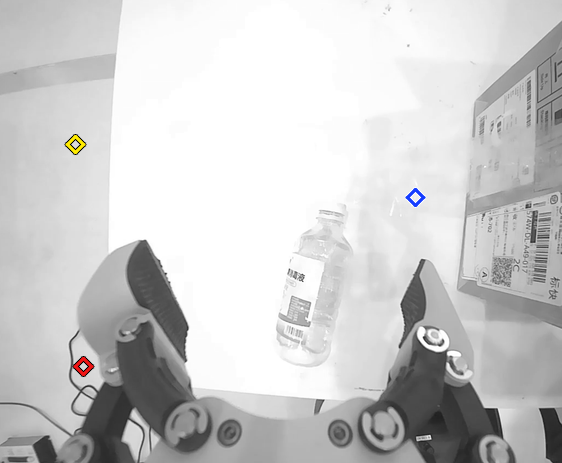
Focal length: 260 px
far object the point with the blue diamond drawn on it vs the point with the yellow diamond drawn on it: the point with the yellow diamond drawn on it
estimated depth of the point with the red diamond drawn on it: 99.9 centimeters
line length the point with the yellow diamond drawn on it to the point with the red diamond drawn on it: 90.5 centimeters
